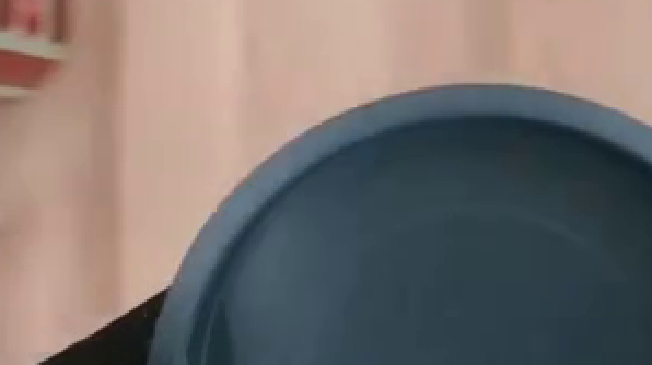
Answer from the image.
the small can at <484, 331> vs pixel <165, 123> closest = small can at <484, 331>
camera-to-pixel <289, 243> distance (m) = 0.082
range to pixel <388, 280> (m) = 0.082
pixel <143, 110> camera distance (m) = 0.248
